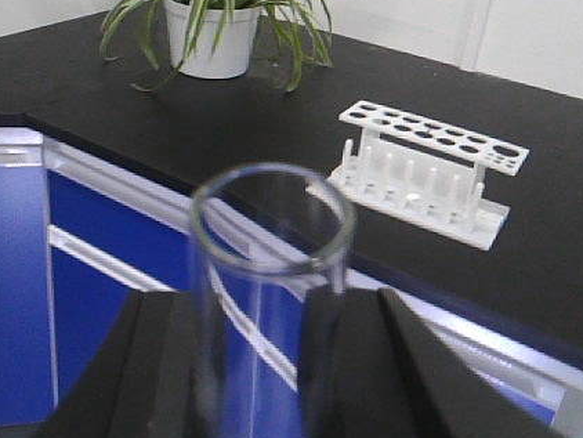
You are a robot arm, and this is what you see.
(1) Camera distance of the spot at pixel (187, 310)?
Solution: 108 millimeters
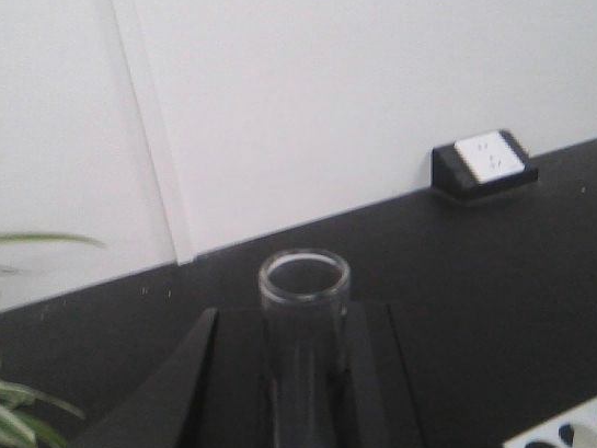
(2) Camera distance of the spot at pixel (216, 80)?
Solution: 727 millimeters
